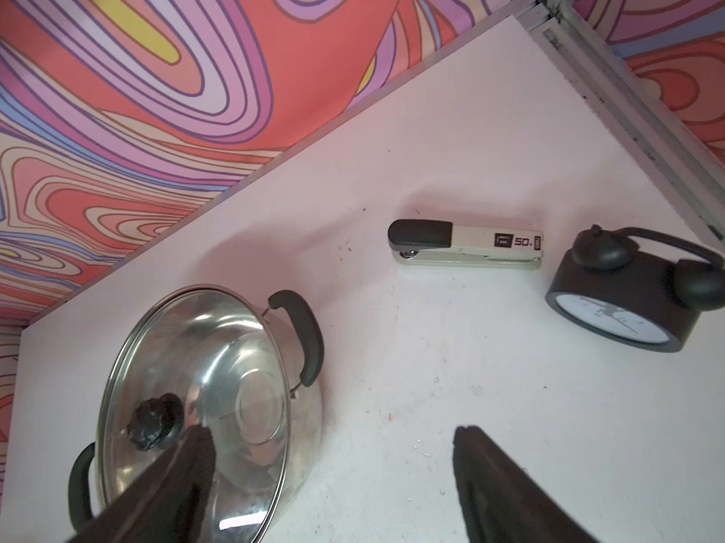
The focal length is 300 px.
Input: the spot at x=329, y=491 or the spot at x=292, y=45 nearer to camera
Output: spot at x=329, y=491
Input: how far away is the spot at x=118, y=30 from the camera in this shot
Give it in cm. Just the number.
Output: 32.0
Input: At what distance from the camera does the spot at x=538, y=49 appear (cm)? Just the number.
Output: 39.9
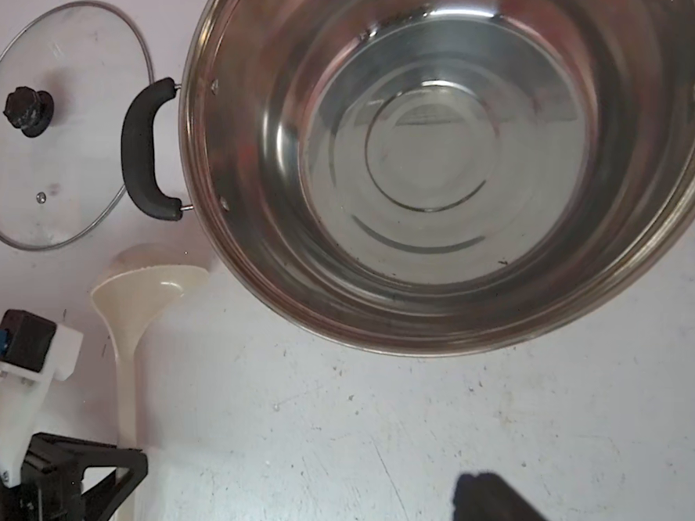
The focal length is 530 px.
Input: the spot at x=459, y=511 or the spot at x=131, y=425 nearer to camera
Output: spot at x=459, y=511
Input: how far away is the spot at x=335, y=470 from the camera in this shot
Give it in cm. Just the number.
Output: 37.7
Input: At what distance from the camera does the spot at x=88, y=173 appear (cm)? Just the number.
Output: 46.3
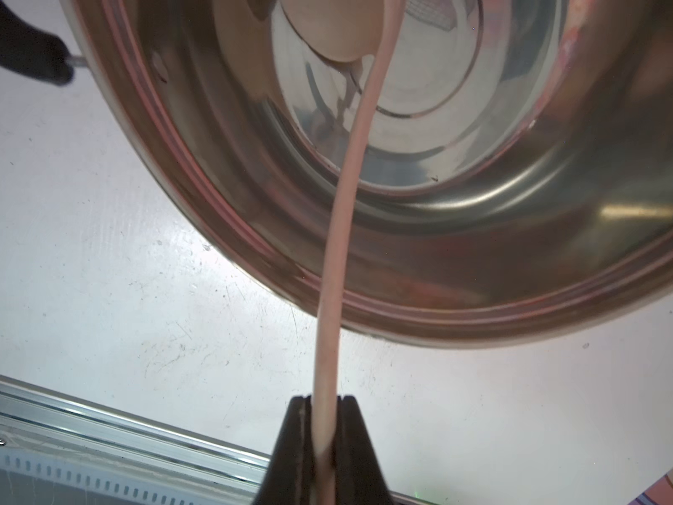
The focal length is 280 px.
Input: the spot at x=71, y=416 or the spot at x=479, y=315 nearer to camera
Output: spot at x=479, y=315
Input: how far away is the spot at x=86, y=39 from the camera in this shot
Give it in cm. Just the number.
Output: 8.2
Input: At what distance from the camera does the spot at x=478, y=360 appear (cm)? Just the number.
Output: 27.7
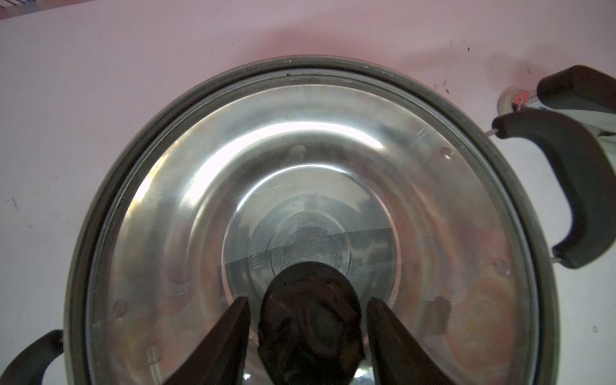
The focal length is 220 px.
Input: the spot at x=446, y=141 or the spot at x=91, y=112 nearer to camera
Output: spot at x=446, y=141
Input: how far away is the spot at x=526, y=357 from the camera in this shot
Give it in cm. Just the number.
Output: 12.2
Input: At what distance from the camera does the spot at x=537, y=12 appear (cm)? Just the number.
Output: 26.1
